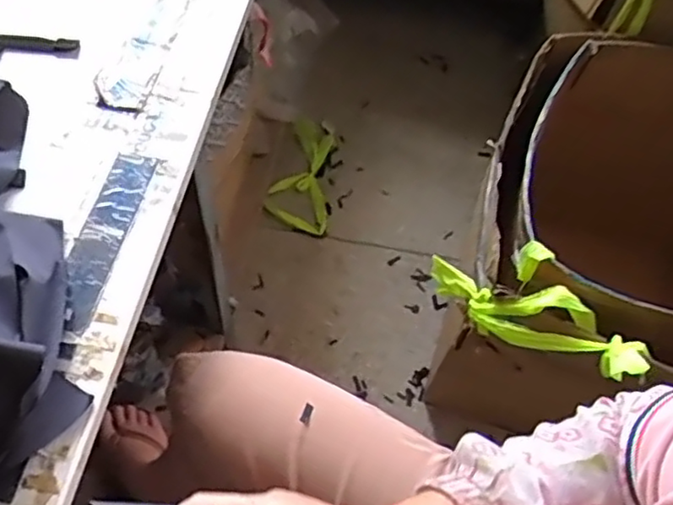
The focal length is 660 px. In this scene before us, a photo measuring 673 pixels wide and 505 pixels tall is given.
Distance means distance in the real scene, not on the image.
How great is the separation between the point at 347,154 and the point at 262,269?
384mm

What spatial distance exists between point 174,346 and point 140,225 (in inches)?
20.88

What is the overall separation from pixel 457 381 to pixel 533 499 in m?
0.722

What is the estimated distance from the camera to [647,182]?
131.6 centimetres

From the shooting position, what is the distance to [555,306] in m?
0.839

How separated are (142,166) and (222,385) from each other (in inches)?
8.58

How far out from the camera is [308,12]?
4.865ft

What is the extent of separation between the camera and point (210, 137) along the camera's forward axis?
0.924 m

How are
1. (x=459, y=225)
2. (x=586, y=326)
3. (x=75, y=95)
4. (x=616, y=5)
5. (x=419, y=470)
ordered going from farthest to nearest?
(x=459, y=225)
(x=616, y=5)
(x=586, y=326)
(x=75, y=95)
(x=419, y=470)

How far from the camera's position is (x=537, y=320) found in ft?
2.786

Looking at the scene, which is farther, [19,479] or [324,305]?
[324,305]

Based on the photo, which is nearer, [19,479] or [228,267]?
[19,479]

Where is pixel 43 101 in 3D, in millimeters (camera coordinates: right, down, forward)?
(-287, -148, 650)

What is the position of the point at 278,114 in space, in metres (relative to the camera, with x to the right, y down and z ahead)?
(-0.126, -0.299, 1.436)

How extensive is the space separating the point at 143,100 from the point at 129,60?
0.061 metres

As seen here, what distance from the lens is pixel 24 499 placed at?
0.471 m

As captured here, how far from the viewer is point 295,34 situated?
143.9 cm

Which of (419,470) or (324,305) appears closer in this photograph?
(419,470)

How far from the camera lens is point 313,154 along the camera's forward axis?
1.587 meters

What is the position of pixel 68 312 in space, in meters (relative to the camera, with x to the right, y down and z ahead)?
(-0.220, 0.050, 0.545)

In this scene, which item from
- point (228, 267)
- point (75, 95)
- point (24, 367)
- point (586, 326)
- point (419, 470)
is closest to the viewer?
point (24, 367)

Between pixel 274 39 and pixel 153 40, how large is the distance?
0.720 m

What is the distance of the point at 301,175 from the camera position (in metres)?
1.502
